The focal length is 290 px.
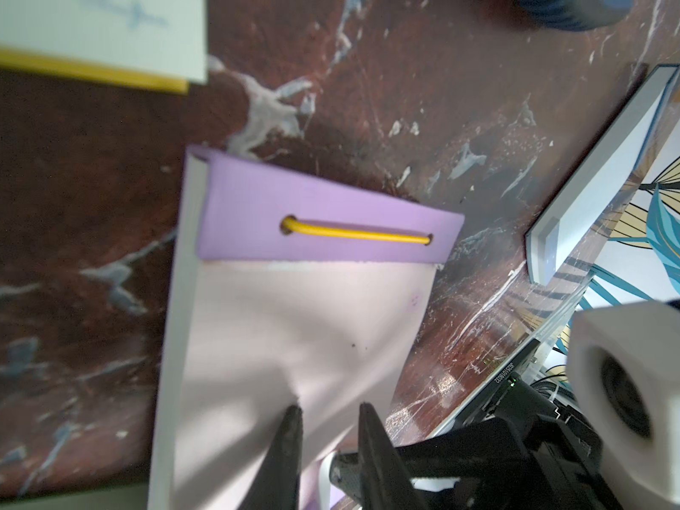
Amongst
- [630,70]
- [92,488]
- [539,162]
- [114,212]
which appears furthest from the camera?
[630,70]

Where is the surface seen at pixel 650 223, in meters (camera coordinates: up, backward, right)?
(0.047, -0.482, 0.500)

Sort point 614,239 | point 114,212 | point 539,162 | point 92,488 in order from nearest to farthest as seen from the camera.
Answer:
point 114,212 < point 92,488 < point 539,162 < point 614,239

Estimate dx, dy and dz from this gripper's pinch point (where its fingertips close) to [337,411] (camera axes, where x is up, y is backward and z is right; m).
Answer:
(-0.007, -0.017, 0.003)

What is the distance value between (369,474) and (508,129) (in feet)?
0.467

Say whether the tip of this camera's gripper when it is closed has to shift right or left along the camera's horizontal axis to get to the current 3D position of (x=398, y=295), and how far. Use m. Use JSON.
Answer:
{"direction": "right", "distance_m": 0.025}

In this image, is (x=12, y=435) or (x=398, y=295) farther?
(x=398, y=295)

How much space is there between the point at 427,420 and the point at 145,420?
0.903 ft

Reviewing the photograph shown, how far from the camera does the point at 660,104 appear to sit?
0.736ft

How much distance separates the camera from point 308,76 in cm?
6.8

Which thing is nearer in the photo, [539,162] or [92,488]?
[92,488]

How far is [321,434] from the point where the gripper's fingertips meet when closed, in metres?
0.022

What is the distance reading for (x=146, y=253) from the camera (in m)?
0.063

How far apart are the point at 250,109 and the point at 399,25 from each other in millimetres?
46

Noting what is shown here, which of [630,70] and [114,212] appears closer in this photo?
[114,212]

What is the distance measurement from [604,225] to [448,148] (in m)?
0.423

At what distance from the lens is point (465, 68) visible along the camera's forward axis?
10.0cm

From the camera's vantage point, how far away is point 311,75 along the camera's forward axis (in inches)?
2.68

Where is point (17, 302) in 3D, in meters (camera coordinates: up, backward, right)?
(-0.009, -0.053, -0.063)

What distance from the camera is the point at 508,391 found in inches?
16.26

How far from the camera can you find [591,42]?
0.479 feet

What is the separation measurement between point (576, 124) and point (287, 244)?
0.692 feet

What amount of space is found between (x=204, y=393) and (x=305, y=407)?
0.039 metres

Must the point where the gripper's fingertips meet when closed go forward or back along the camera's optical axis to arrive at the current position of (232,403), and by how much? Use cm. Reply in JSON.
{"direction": "back", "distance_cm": 2.1}

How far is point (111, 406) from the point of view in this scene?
7.4 centimetres

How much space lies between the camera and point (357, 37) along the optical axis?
7.1 centimetres

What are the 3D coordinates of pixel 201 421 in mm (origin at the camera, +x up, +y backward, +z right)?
(-39, -70, -35)
